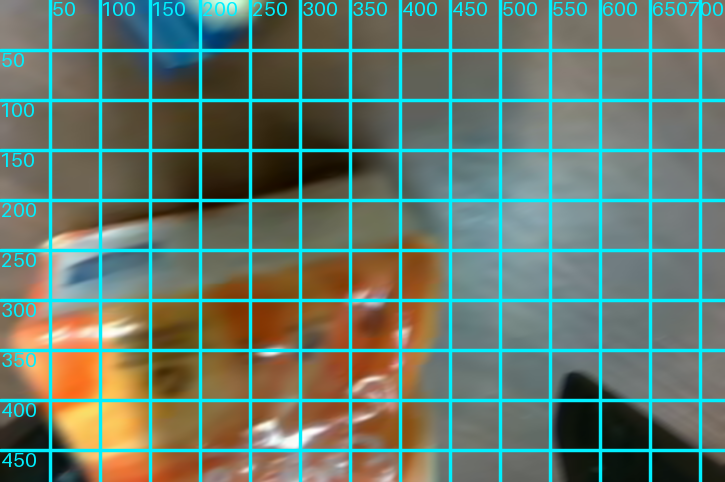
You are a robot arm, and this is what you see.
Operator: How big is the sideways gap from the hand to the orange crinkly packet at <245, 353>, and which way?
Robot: Left 1.0 cm
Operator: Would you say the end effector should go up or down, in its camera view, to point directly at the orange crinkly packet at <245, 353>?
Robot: Up
